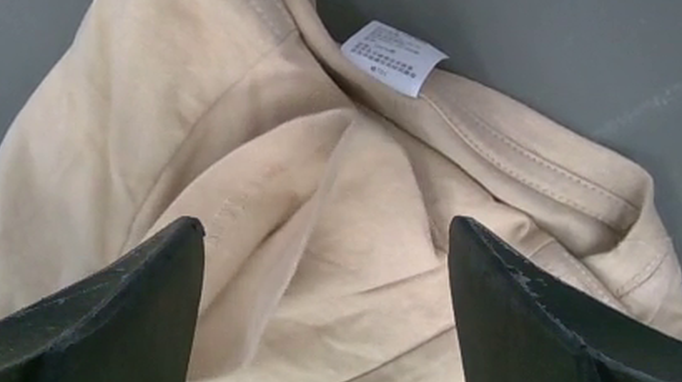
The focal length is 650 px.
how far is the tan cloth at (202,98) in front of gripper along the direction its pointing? ~8.6 centimetres
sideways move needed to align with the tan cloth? left 4.7 centimetres
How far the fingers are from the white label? ~8.8 centimetres
